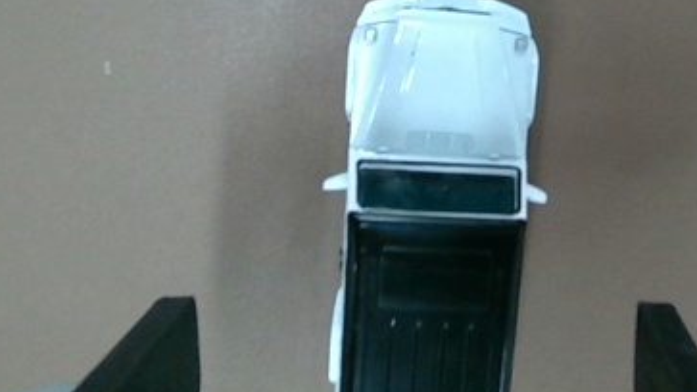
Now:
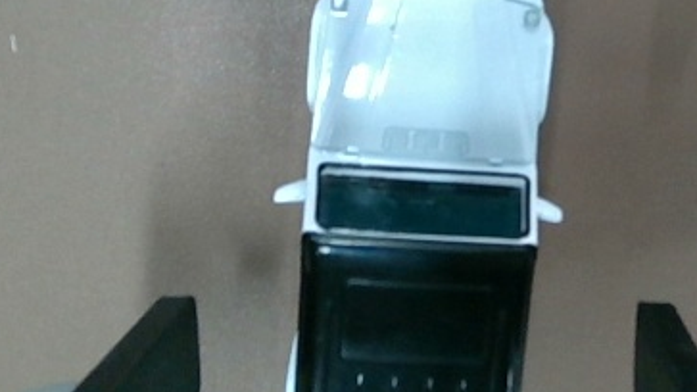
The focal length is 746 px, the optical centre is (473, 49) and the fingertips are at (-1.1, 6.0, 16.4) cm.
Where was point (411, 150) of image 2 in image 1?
[428, 149]
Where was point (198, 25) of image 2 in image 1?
[254, 51]
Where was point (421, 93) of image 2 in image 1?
[435, 104]
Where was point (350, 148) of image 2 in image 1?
[381, 148]
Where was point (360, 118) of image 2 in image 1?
[388, 124]
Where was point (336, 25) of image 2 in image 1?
[368, 53]
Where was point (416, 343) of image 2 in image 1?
[434, 295]
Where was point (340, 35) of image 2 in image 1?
[371, 60]
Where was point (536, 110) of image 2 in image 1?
[526, 116]
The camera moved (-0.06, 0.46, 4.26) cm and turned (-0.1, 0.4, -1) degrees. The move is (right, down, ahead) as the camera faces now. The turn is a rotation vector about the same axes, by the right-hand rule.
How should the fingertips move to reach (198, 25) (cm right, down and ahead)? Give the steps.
In image 1: (254, 51)
Lens distortion: small
With the camera's turn undone = (254, 51) rotated by (0.1, -0.4, 1) degrees = (248, 46)
Parallax in x = 248 - 198 = 50 px
Pixels from centre = 248 - 473 = -225 px
Depth = (focal length × move right - pixels from centre × move ahead) / parallax = (746 × (-0.06) - (-225) × 4.26) / 50 = (-44.76 - (-958.5)) / 50 = 913.74 / 50 = 18.3 cm
Right of the camera = (x - centre x) × depth / focal length = (198 - 473) × 18.3 / 746 = -6.7 cm
Down from the camera = (y - centre y) × depth / focal length = (25 - 49) × 18.3 / 746 = -0.6 cm
Offset = (right, down, depth) - fingertips = (-6.7, -0.6, 18.3) - (-1.1, 6.0, 16.4) = (-5.6, -6.6, 1.9) cm
Would closing now pinch that exact spot? no
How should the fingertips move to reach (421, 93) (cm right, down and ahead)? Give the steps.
In image 1: (435, 104)
Lens distortion: small
With the camera's turn undone = (435, 104) rotated by (0.1, -0.4, 1) degrees = (429, 102)
Parallax in y = 102 - 93 = 9 px, too small to triangulate
Depth by eye ≈ 14.6 cm
Right of the camera = (x - centre x) × depth / focal length = (421 - 473) × 14.6 / 746 = -1.0 cm
Down from the camera = (y - centre y) × depth / focal length = (93 - 49) × 14.6 / 746 = 0.9 cm
Offset = (right, down, depth) - fingertips = (-1.0, 0.9, 14.6) - (-1.1, 6.0, 16.4) = (0.1, -5.1, -1.8) cm
Would closing now pinch that exact spot? no
